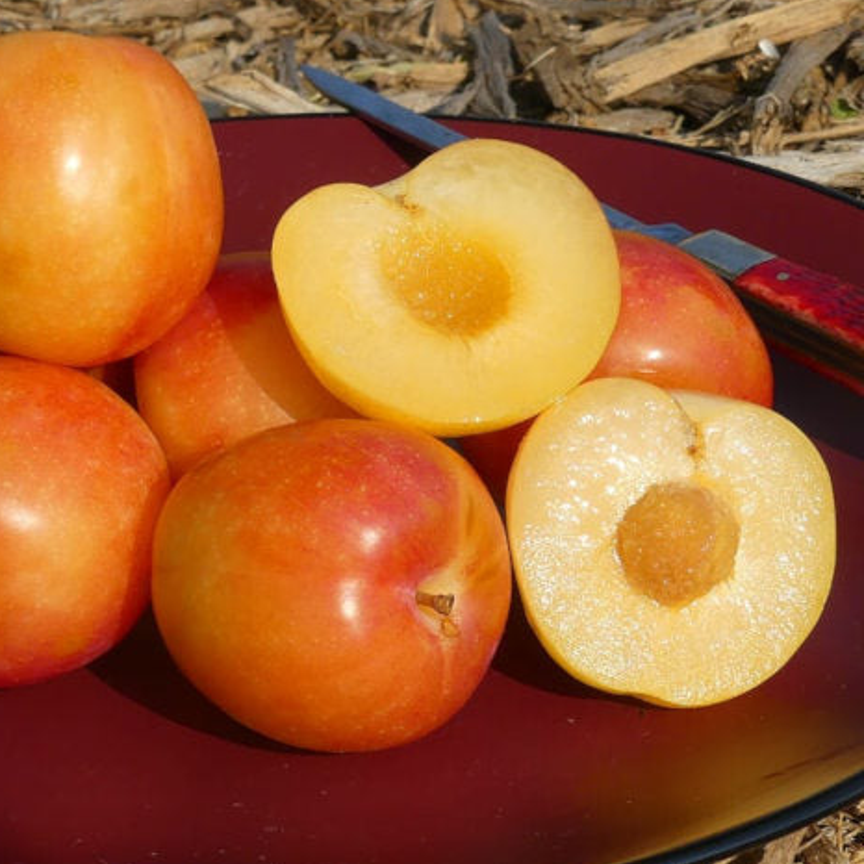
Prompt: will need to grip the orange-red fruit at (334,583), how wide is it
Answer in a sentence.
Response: From the image, the width of the orange-red fruit at (334,583) is estimated at 0.049 m.

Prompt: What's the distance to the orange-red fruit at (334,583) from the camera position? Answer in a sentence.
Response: From the viewpoint of this photo, the orange-red fruit at (334,583) is 0.309 m away.

